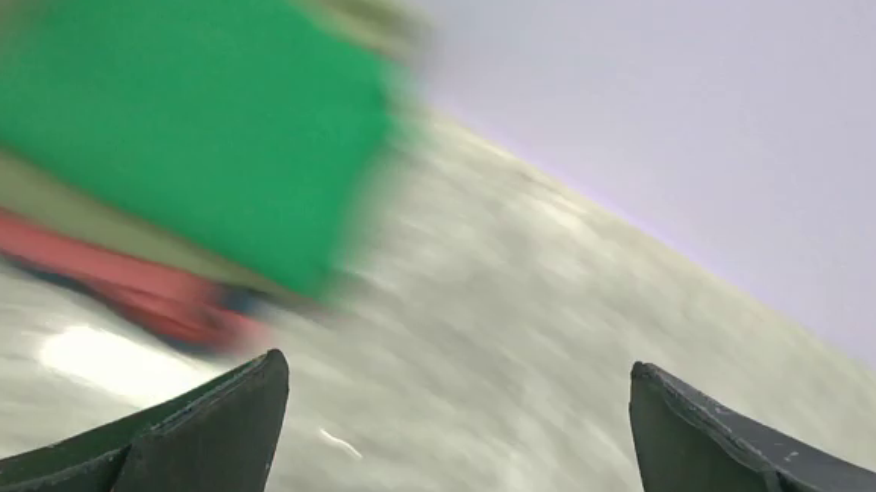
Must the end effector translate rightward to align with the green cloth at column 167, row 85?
no
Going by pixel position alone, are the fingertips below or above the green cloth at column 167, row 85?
Below.
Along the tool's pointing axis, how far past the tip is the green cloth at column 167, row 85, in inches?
Approximately 9.3 in.
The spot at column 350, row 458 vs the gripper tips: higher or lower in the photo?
Lower.
